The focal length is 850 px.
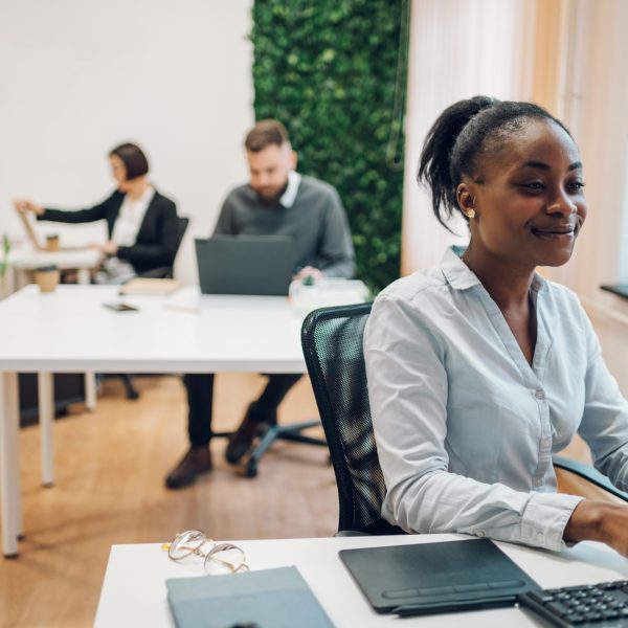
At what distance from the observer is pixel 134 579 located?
1.09m

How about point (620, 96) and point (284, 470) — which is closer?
point (620, 96)

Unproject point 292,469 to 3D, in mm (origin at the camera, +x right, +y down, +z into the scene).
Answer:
(-89, 646, 3549)

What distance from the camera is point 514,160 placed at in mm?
1384

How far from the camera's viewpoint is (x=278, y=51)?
17.3 feet

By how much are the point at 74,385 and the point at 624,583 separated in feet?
11.8

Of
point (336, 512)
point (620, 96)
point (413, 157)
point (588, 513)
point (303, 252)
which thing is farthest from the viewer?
point (413, 157)

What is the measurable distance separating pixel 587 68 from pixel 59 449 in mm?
2632

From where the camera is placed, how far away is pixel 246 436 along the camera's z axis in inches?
141

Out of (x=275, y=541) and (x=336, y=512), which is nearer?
(x=275, y=541)

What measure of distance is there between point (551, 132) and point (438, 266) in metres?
0.30

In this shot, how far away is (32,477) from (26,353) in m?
1.28

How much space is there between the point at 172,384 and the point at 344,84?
2.19m

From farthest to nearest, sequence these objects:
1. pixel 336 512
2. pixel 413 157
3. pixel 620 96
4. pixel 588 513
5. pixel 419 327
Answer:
pixel 413 157 > pixel 336 512 > pixel 620 96 > pixel 419 327 > pixel 588 513

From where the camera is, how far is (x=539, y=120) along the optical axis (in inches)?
55.1

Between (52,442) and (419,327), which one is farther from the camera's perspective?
(52,442)

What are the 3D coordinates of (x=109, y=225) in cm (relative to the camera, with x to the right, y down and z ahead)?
(-113, -49, 470)

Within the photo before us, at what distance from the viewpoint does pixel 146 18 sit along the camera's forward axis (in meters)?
5.21

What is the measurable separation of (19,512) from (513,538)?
2057 millimetres

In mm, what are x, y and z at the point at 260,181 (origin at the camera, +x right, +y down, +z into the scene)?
(-234, -575, 3707)

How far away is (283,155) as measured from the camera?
3695 mm

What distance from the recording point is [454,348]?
139 cm

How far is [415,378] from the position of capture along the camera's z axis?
53.2 inches
